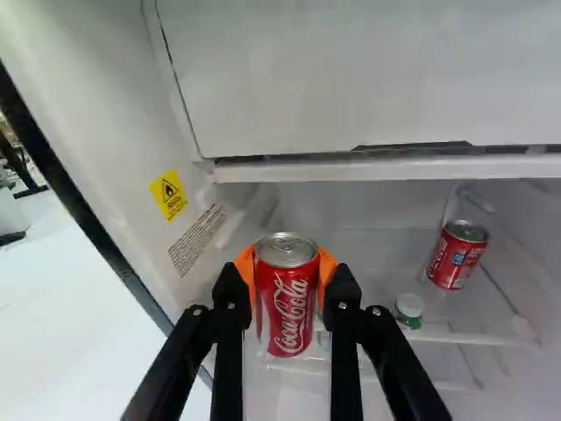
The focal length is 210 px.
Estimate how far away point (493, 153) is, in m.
0.155
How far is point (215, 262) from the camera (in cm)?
22.4
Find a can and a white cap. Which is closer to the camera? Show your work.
Can: pixel (289, 303), depth ~ 16.7 cm
White cap: pixel (409, 303), depth ~ 34.8 cm
Comparison: 16.7 < 34.8
Closer to the camera: can
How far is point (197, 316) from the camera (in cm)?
12.0
